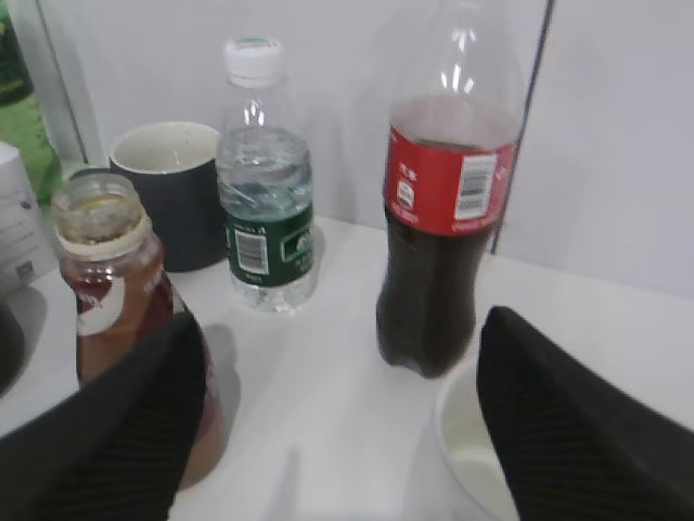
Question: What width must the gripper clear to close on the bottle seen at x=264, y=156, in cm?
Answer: approximately 5.6 centimetres

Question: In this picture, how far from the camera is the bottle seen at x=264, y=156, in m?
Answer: approximately 0.304 metres

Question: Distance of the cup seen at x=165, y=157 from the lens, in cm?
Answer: approximately 40.8 centimetres

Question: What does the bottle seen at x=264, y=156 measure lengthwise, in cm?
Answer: approximately 17.0 centimetres

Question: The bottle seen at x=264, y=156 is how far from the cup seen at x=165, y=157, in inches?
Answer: approximately 5.5 inches

